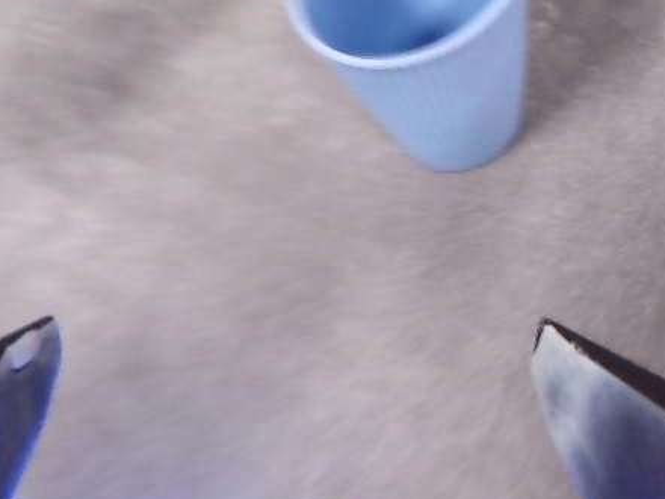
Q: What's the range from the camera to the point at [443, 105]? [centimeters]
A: roughly 24.2 cm
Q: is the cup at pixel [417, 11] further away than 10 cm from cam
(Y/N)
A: Y
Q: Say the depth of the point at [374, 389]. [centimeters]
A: roughly 28.8 cm
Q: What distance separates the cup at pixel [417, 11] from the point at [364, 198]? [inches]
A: roughly 3.5 in
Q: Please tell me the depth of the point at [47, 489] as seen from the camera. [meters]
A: roughly 0.324 m
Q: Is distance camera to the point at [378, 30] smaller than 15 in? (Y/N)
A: Y
